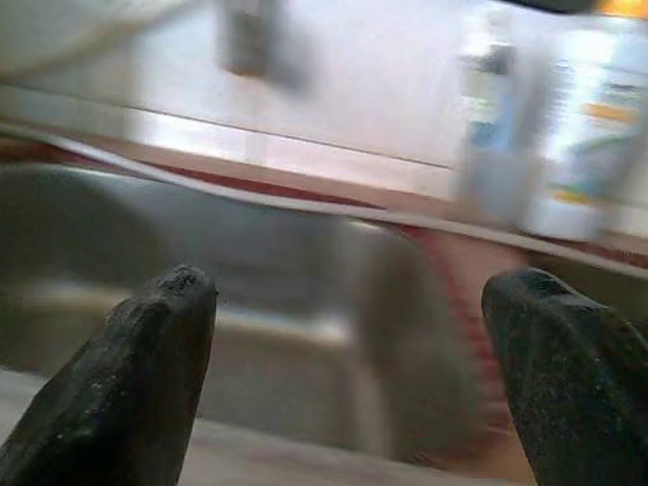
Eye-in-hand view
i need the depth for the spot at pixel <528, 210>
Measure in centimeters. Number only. 47.8
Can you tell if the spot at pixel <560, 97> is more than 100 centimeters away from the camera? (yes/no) no
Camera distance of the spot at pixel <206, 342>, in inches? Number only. 3.8
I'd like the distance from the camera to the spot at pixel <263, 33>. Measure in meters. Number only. 0.502
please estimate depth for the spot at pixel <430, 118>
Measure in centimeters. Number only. 54.0
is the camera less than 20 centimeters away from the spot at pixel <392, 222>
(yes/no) no
